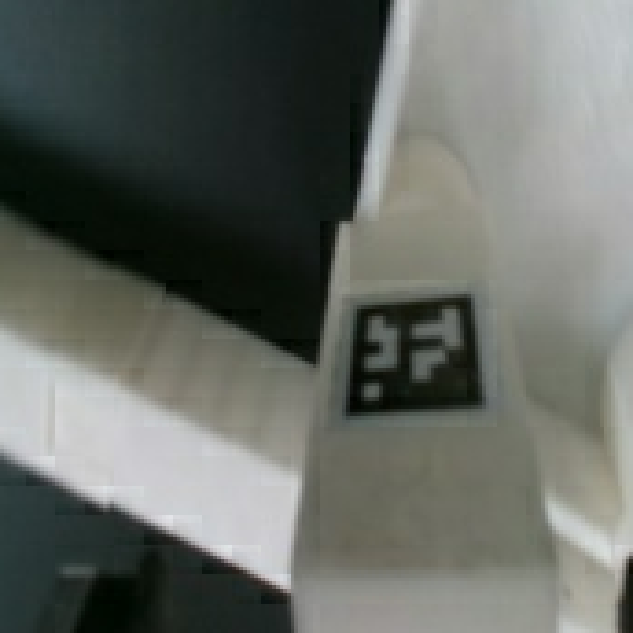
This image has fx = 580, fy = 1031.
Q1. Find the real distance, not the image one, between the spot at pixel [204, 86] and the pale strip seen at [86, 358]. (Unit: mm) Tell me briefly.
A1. Roughly 46 mm in a straight line.

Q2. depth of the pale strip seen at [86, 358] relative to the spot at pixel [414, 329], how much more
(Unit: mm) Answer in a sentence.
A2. It's 45 mm deeper.

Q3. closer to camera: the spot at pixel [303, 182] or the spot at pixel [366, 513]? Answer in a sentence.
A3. The spot at pixel [366, 513] sits closer.

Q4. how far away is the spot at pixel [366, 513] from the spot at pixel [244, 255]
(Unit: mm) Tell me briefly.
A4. 92 mm or so.

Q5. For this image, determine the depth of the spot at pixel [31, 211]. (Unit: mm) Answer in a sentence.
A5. That's 163 mm.

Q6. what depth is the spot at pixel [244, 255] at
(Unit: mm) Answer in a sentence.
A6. I'd say 158 mm.

